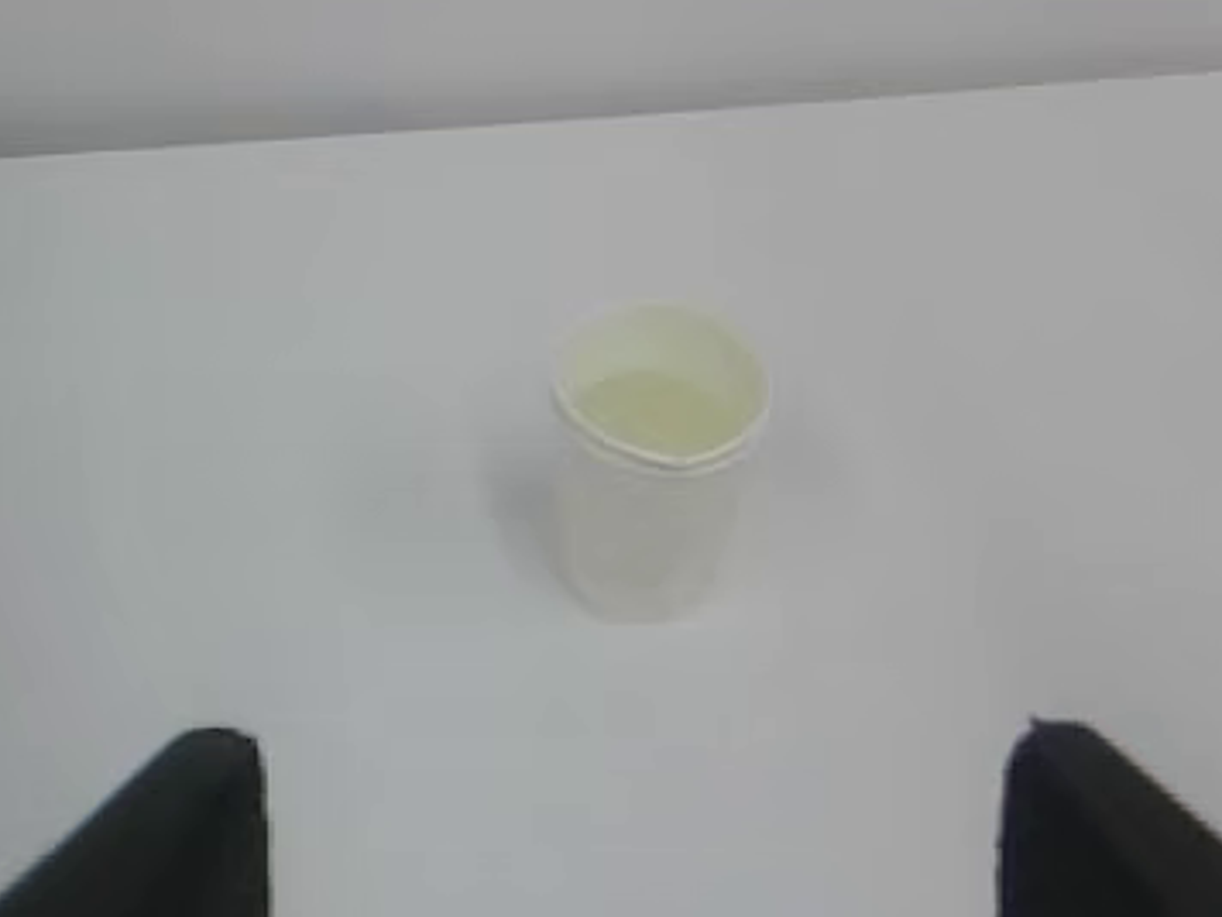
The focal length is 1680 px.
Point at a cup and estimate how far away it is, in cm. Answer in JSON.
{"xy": [660, 396], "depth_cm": 55.0}
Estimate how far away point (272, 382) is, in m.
0.619
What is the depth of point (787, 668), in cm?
53.0
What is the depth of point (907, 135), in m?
0.762
